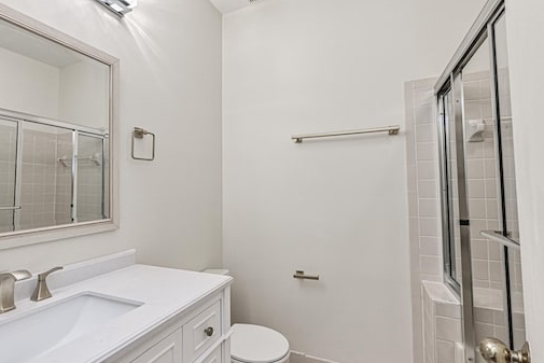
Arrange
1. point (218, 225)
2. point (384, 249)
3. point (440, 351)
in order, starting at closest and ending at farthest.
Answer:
point (440, 351)
point (384, 249)
point (218, 225)

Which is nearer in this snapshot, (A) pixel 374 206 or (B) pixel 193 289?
(B) pixel 193 289

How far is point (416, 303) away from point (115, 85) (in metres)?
2.02

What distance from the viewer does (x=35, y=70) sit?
1.00m

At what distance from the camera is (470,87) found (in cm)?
140

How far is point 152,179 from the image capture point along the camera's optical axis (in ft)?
5.05

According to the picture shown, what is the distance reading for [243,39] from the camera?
2.26 metres

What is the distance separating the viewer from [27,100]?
989 millimetres

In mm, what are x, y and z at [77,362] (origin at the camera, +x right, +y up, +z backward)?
(-424, -392, -606)

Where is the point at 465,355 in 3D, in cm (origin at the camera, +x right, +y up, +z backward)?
(87, -79, -143)

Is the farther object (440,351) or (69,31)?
(440,351)

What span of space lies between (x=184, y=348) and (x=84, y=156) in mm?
869

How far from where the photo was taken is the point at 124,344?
2.27 feet

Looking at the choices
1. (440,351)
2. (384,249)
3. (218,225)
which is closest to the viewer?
(440,351)

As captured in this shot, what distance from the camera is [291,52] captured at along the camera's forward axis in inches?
83.5

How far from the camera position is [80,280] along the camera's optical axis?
110 cm

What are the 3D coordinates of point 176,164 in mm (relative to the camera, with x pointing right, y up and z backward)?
(-598, 108, -1747)

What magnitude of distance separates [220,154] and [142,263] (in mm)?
1067

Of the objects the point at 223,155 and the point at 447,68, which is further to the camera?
the point at 223,155

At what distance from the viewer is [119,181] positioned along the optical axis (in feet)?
4.32

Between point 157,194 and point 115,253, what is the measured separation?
15.7 inches

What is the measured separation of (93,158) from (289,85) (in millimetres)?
1419

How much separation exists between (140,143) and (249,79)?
3.62 ft
